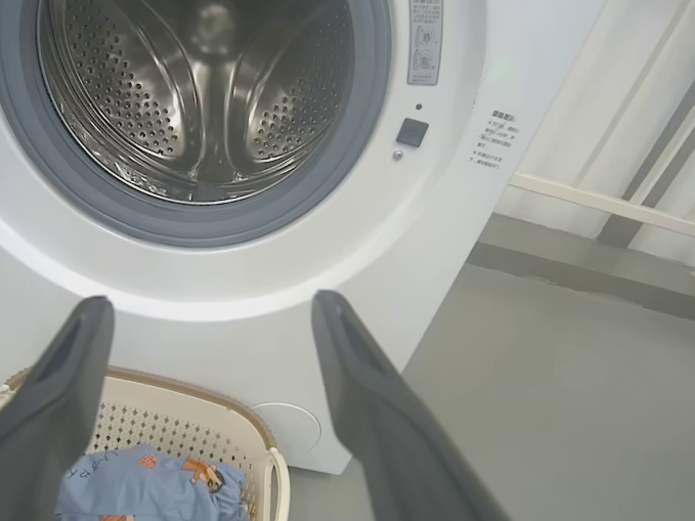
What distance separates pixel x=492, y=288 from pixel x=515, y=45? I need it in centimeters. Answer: 99.1 cm
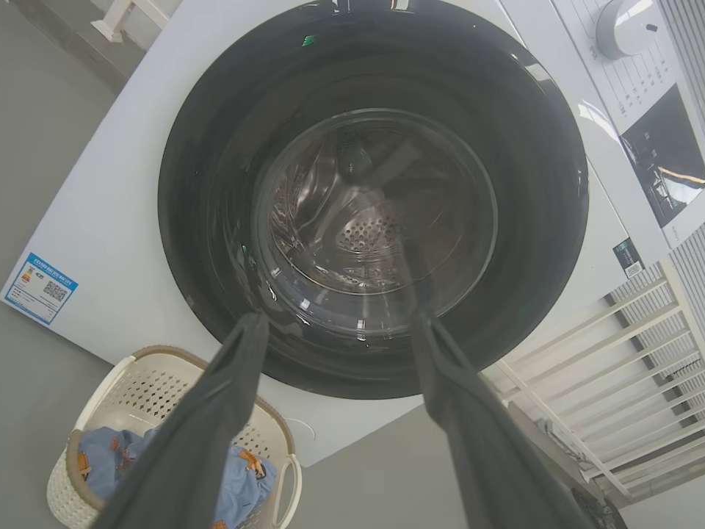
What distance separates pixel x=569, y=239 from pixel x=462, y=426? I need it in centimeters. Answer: 39.1 cm
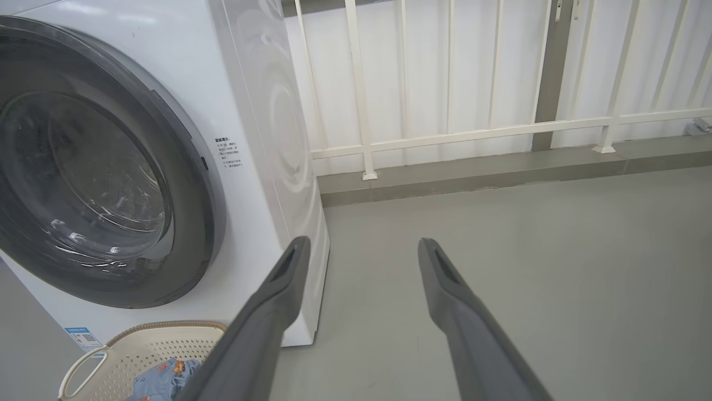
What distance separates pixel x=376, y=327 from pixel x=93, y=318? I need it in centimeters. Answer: 61.2 cm
